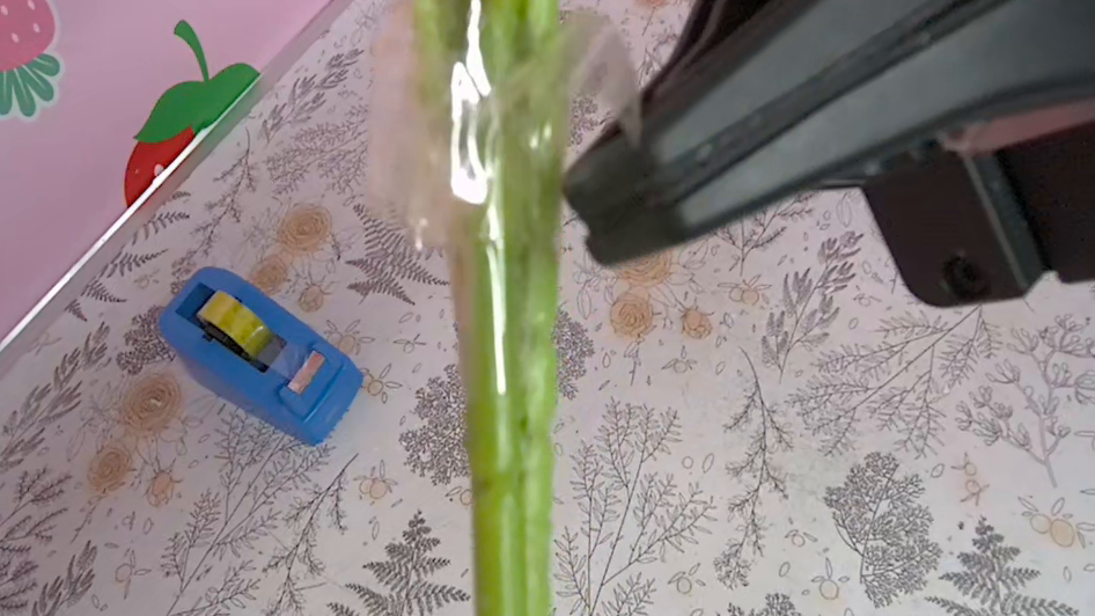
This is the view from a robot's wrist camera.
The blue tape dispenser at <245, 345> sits 44.7 cm from the camera.
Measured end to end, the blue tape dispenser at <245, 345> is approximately 12.5 cm.
